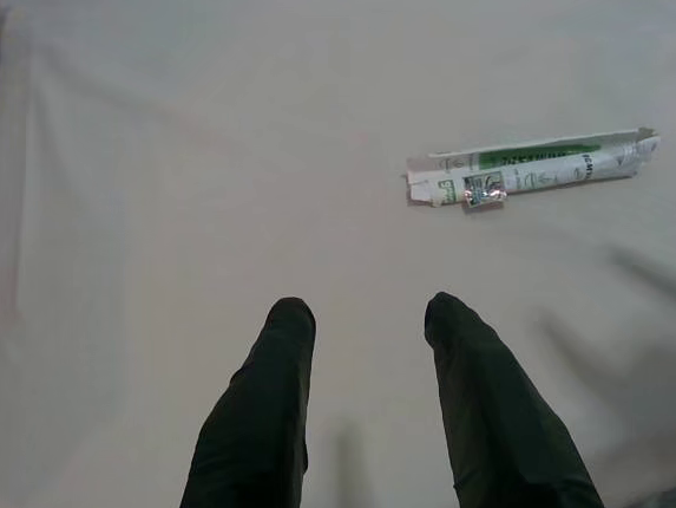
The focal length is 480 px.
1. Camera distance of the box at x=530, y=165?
28.0 cm
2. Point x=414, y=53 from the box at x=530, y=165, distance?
14.4 cm
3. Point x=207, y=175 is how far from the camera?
33.5 cm
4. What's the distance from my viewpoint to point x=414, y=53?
36.6 cm
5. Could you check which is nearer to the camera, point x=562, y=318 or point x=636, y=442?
Point x=636, y=442
